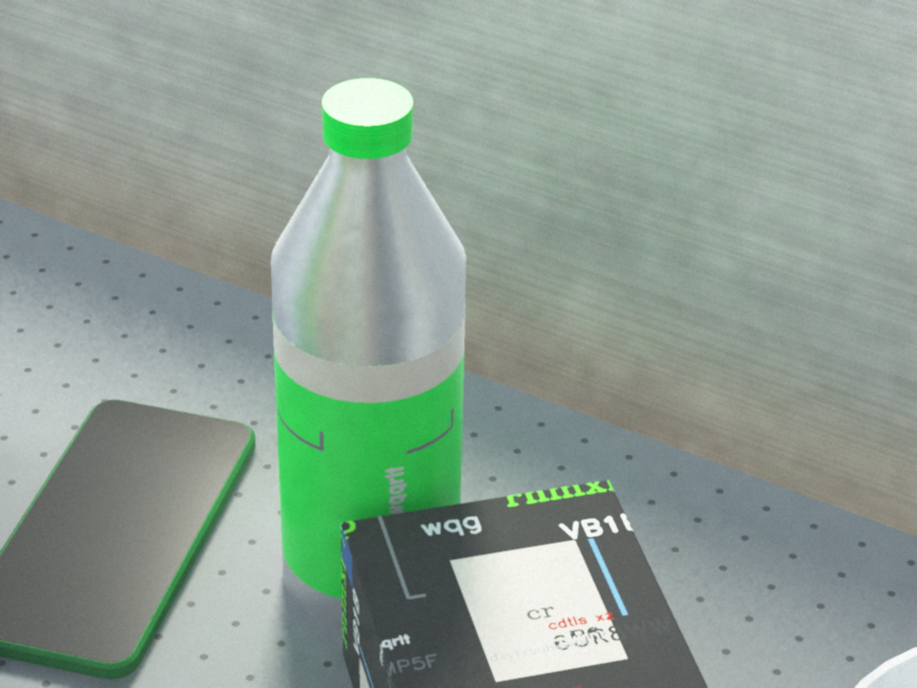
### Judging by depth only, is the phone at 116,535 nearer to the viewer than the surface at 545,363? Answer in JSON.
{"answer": true}

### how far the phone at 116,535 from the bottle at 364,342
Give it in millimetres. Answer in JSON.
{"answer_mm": 166}

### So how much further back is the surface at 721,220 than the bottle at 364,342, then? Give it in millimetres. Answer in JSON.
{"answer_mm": 184}

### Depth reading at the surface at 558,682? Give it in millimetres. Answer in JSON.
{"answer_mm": 757}

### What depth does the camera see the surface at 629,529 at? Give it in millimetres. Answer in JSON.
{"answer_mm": 818}

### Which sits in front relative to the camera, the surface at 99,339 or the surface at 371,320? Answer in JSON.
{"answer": "surface at 371,320"}

